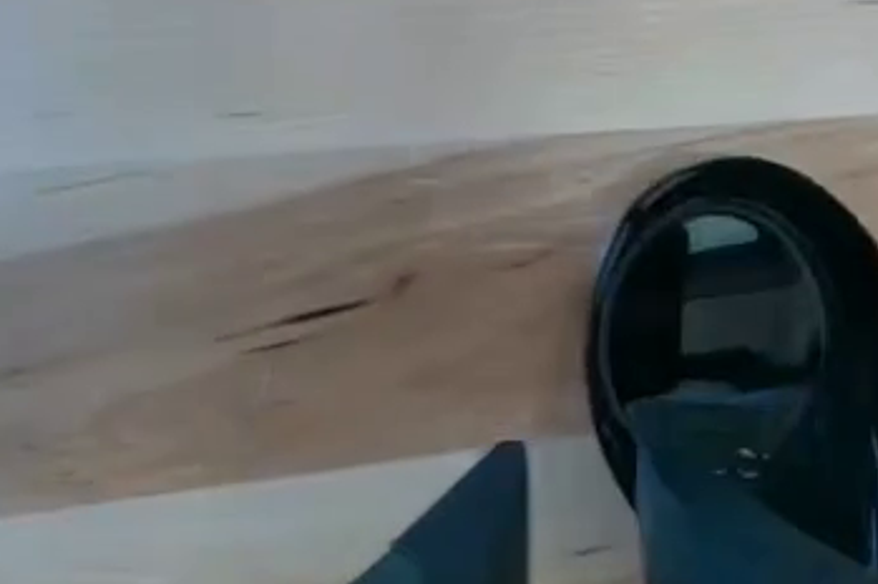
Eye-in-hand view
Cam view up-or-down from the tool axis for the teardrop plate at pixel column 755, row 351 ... Up.
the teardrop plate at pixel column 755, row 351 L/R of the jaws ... Right.
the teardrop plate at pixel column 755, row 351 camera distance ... 12 centimetres.
